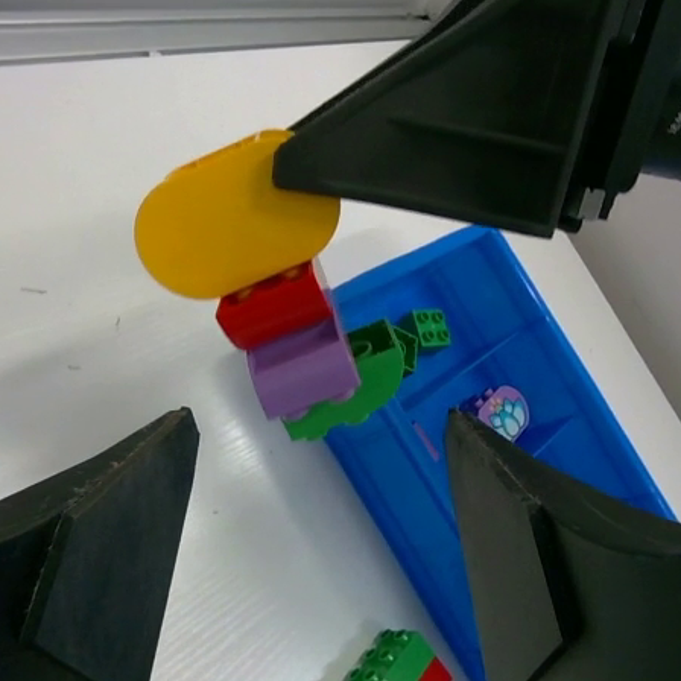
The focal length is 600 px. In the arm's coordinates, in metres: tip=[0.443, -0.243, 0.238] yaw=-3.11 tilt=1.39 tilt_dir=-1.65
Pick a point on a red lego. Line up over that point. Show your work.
Red lego: at (286, 303)
Spot straight below the gripper: (117, 555)
Offset right in the picture ≈ -0.004 m
Offset up in the picture ≈ 0.043 m
Picture right, in the arm's axes = (cos(yaw), sin(yaw)) = (cos(-3.11), sin(-3.11)) = (-1.000, -0.032)
Picture up, in the arm's axes = (-sin(yaw), cos(yaw)) = (0.032, -1.000)
Move = offset right × picture right + offset up × picture up = -0.004 × (-1.000, -0.032) + 0.043 × (0.032, -1.000) = (0.005, -0.043) m
Target = tip + move = (0.443, -0.243) + (0.005, -0.043) = (0.448, -0.286) m
Distance to move = √(0.005² + (-0.043)²) = 0.043 m
Lined up to begin with (within 0.02 m)? 0.043 ≥ 0.02, so no
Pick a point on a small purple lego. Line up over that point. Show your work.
Small purple lego: at (303, 368)
Spot straight below the gripper: (117, 555)
Offset right in the picture ≈ 0.007 m
Offset up in the picture ≈ 0.028 m
Picture right, in the arm's axes = (cos(yaw), sin(yaw)) = (cos(-3.11), sin(-3.11)) = (-1.000, -0.032)
Picture up, in the arm's axes = (-sin(yaw), cos(yaw)) = (0.032, -1.000)
Move = offset right × picture right + offset up × picture up = 0.007 × (-1.000, -0.032) + 0.028 × (0.032, -1.000) = (-0.006, -0.028) m
Target = tip + move = (0.443, -0.243) + (-0.006, -0.028) = (0.437, -0.271) m
Distance to move = √((-0.006)² + (-0.028)²) = 0.029 m
Lined up to begin with (within 0.02 m)? 0.029 ≥ 0.02, so no
